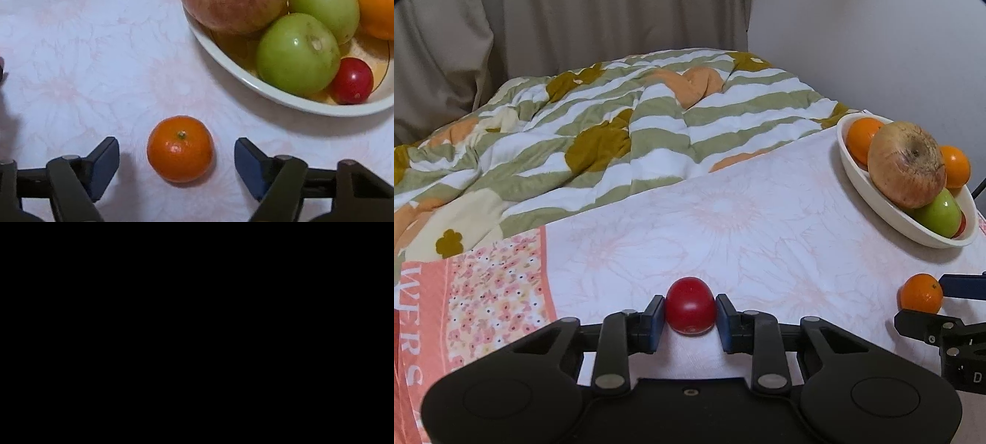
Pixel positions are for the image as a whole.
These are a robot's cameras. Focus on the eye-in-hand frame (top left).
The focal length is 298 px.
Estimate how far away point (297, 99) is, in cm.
15.4
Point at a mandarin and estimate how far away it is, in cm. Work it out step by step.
Position in the image: (179, 149)
Opposite edges: (146, 149), (214, 149)
Span in the image = 214 - 146 = 68 px
Physical span ≈ 3.2 cm
Distance = focal length × physical span / span in the image = 298 × 3.2 / 68 = 14.0 cm
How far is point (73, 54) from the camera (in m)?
0.222
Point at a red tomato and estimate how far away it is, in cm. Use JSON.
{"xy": [352, 81], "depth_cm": 16.6}
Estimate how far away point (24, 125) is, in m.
0.189
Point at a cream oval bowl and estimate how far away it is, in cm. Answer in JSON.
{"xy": [298, 103], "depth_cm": 15.3}
